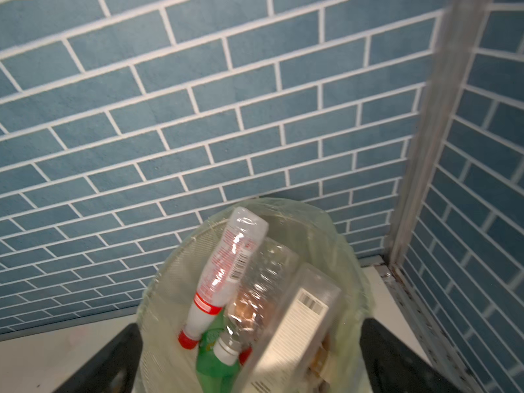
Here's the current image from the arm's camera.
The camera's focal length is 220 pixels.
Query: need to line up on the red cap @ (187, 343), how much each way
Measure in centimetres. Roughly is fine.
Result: left 8 centimeters and down 21 centimeters
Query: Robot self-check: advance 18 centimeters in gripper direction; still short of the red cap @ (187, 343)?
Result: no
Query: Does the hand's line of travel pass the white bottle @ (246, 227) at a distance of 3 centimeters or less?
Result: no
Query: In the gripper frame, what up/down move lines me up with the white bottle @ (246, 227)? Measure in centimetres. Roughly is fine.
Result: down 7 centimeters
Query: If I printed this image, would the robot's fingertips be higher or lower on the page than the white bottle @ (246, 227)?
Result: lower
